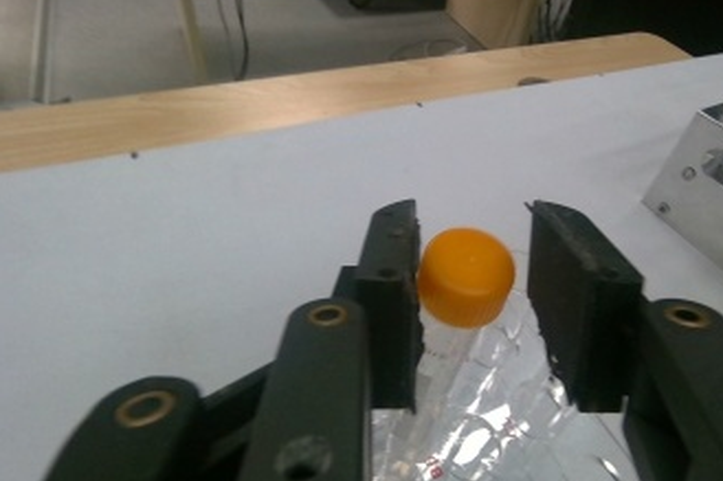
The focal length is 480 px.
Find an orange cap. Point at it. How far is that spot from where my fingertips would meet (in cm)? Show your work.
Where the fingertips would meet: pixel (468, 243), depth ~ 11.2 cm
Orange cap: pixel (466, 266), depth ~ 8.9 cm
Forward = object depth - fingertip depth = 8.9 - 11.2 = -2.3 cm
Right of the fingertips ~ -0.2 cm
Down from the fingertips ~ 0.4 cm
Distance = sqrt(forward**2 + right**2 + down**2) = sqrt((-2.3)**2 + (-0.2)**2 + 0.4**2) = 2.3 cm
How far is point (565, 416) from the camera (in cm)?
21.1
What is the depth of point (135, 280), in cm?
22.9
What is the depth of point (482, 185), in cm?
31.6
